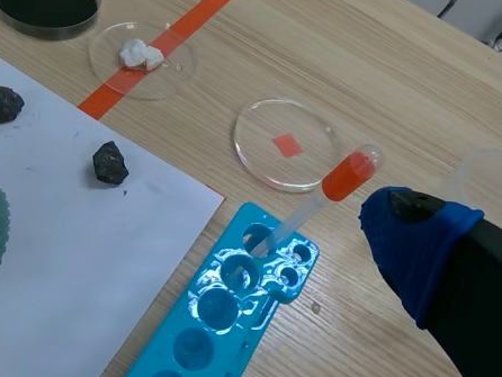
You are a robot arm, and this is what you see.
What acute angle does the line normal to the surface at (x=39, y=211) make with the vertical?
0 deg
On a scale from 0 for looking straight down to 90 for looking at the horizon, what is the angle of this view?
35 deg
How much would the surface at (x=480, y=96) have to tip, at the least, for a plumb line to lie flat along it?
90 deg
